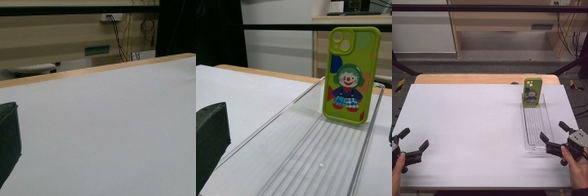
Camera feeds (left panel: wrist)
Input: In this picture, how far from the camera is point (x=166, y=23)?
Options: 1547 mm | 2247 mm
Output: 1547 mm
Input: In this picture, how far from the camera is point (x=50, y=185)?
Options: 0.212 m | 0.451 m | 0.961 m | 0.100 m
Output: 0.212 m
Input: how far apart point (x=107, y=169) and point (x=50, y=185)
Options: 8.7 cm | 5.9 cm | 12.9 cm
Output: 5.9 cm
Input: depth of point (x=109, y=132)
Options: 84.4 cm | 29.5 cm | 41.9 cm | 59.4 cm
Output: 29.5 cm
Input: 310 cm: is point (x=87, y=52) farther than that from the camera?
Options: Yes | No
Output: No
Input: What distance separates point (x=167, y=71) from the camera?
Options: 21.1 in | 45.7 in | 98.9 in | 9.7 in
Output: 21.1 in
